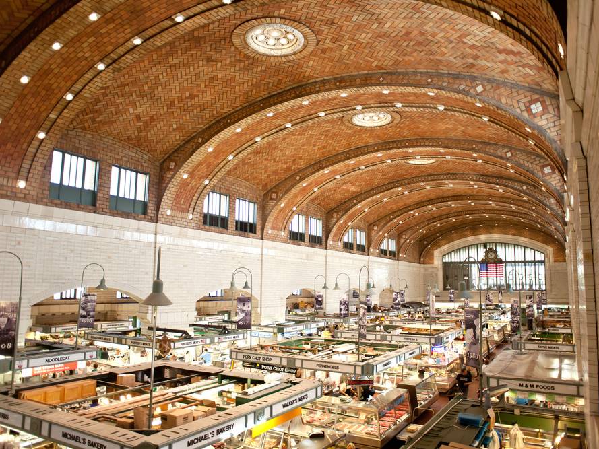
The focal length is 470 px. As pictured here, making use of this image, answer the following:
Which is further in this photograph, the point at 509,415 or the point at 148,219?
the point at 148,219

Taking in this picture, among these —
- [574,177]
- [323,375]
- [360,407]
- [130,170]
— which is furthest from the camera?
[130,170]

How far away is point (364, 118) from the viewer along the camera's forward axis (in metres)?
19.8

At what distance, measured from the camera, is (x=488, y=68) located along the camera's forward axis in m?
12.5

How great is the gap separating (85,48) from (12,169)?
522 cm

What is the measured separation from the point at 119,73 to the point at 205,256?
9929 millimetres

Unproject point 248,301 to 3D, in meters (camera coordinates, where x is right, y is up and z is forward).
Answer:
(-1.50, -2.30, 13.82)

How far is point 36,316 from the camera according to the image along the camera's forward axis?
2039cm

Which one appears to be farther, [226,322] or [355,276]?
[355,276]

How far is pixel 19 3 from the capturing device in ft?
34.8

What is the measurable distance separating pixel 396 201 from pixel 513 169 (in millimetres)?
15061

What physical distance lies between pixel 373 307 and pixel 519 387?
2682 centimetres

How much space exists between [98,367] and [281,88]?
10870 mm

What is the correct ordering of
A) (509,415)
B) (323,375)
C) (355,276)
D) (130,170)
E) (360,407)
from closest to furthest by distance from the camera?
(509,415) < (360,407) < (323,375) < (130,170) < (355,276)

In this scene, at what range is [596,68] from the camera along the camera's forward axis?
11.3ft

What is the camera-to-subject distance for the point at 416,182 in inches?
1190

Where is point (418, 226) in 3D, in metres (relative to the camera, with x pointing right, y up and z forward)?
(11.99, -0.20, 46.90)

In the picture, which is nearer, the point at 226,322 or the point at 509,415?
the point at 509,415

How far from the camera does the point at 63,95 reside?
13081 millimetres

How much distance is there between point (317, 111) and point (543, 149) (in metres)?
8.09

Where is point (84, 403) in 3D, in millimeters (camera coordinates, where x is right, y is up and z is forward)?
(-2987, -2491, 6502)

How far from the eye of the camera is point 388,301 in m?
44.7

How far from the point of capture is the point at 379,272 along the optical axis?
41238 millimetres
